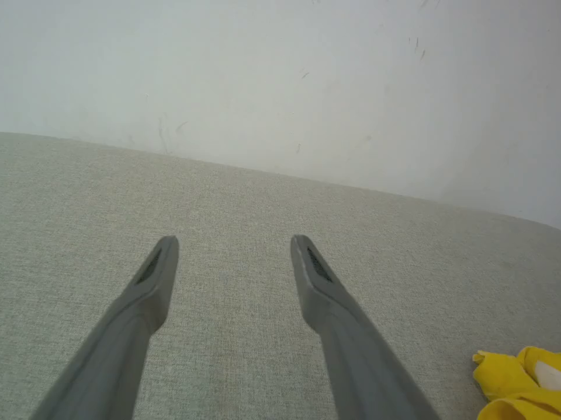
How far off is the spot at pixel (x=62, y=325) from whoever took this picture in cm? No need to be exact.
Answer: 17 centimeters
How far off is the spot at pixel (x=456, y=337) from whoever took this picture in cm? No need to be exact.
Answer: 24 centimeters
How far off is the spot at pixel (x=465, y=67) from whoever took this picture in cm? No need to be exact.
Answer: 51 centimeters
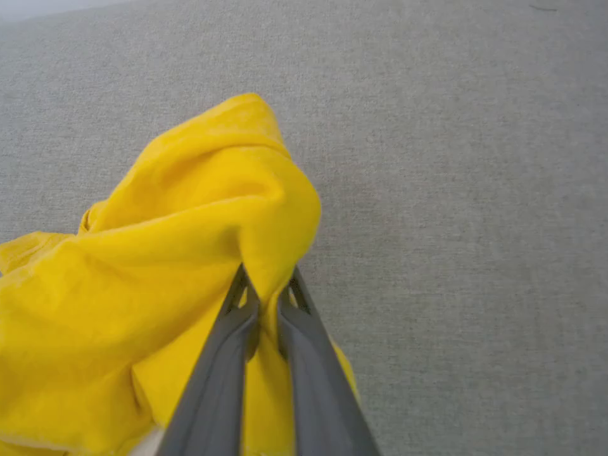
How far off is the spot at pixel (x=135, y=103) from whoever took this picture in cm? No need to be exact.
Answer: 22 centimeters
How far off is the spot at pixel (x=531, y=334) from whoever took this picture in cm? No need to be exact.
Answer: 16 centimeters
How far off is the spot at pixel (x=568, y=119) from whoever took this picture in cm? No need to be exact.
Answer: 21 centimeters
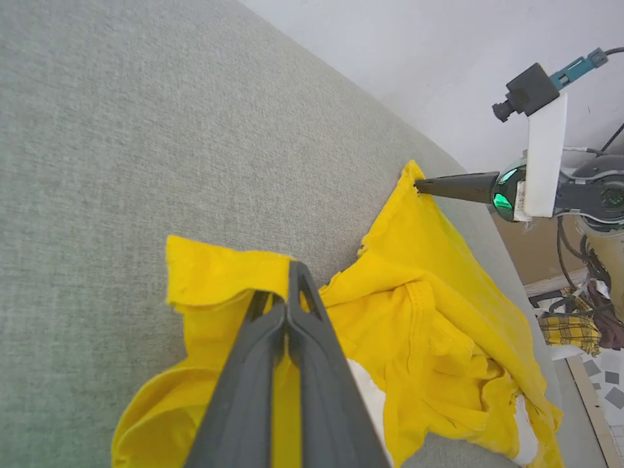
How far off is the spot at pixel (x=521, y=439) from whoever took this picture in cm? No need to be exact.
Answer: 26 centimeters
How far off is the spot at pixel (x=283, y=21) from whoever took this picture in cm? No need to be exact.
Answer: 45 centimeters
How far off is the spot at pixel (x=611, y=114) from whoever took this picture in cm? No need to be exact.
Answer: 76 centimeters
